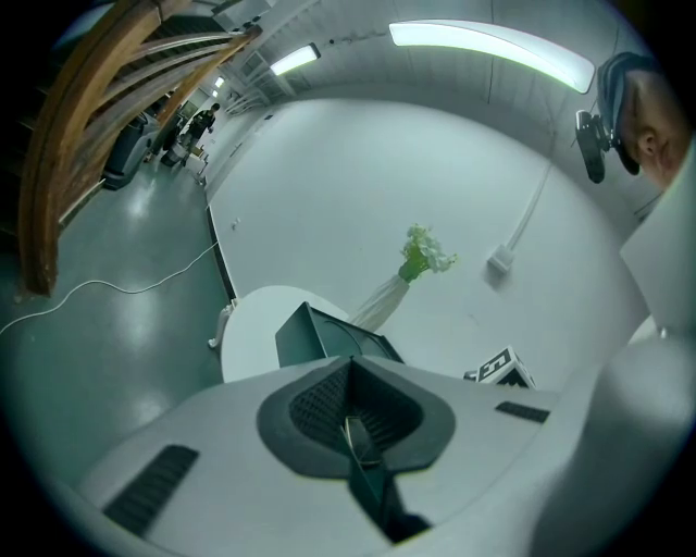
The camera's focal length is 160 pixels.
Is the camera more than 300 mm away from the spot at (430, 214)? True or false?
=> true
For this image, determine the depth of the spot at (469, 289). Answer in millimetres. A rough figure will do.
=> 577 mm
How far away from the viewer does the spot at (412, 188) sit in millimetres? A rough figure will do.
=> 758 mm
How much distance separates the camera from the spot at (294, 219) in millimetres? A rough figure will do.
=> 1034 mm
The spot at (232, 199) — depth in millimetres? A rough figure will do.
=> 1560 mm
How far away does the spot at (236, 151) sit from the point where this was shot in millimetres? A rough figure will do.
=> 2094 mm
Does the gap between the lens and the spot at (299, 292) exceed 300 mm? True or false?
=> true
